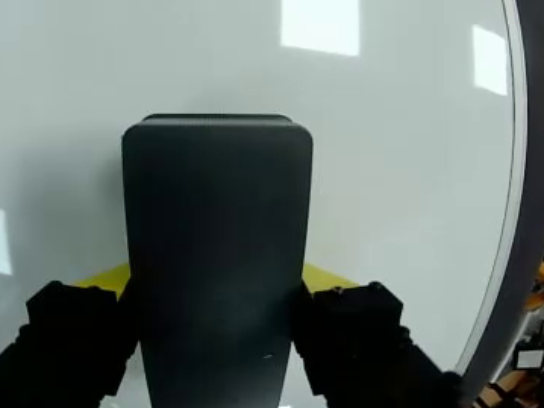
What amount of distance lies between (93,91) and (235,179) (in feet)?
0.332

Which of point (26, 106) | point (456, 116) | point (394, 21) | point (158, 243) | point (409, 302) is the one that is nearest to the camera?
point (158, 243)

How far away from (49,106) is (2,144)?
38 mm

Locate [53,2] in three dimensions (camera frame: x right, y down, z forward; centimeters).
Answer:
(-11.0, -10.2, 11.1)

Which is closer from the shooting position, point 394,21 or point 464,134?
point 394,21

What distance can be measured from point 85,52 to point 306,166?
0.405 ft

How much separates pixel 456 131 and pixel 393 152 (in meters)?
0.054

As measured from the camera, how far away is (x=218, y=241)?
87 mm

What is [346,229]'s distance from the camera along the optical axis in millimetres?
175

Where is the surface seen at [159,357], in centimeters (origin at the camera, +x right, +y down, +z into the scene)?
(-3.4, 5.3, 9.4)

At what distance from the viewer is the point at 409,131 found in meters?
0.170

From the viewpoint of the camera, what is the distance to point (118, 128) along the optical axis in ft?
0.452

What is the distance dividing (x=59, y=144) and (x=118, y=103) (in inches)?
1.53

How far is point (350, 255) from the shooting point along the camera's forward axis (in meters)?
0.180

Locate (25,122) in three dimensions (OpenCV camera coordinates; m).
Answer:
(-0.127, -0.038, 0.125)

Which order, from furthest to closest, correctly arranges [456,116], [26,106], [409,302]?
[409,302]
[456,116]
[26,106]

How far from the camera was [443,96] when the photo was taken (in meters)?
0.170

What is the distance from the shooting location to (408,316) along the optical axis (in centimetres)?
20.8

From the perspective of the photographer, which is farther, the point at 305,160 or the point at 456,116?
the point at 456,116

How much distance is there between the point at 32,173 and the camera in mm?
133

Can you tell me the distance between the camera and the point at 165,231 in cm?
8.3

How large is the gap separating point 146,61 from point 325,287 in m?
0.125

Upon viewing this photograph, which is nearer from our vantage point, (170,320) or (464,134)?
(170,320)
